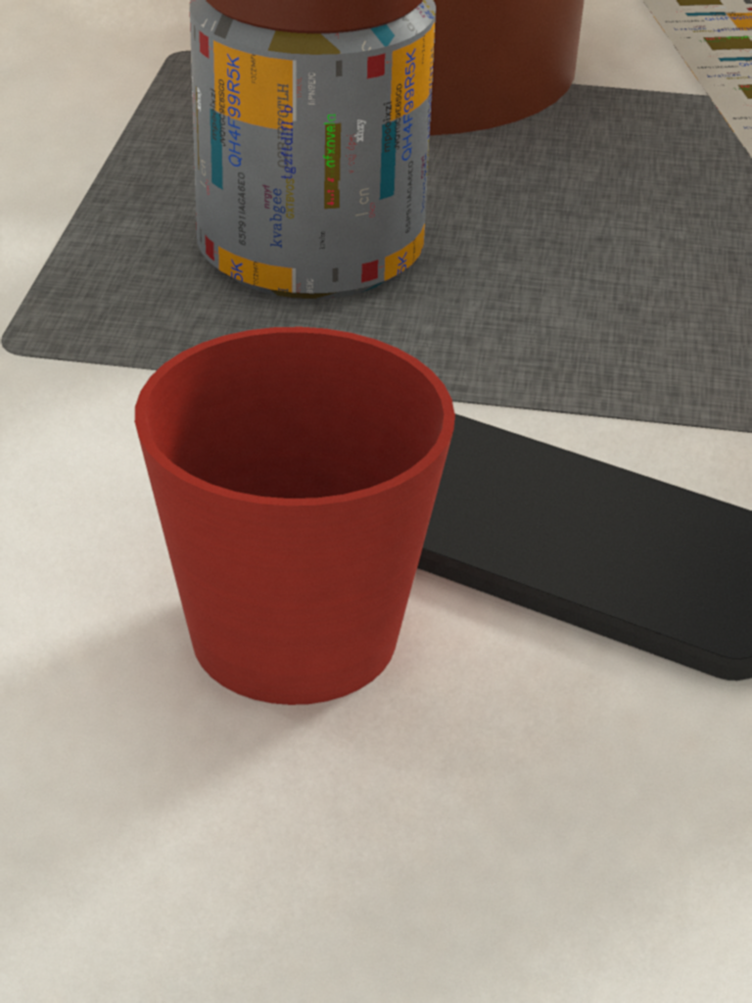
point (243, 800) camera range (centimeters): 49
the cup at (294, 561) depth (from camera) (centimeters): 48
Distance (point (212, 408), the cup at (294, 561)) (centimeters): 7
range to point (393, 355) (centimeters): 52
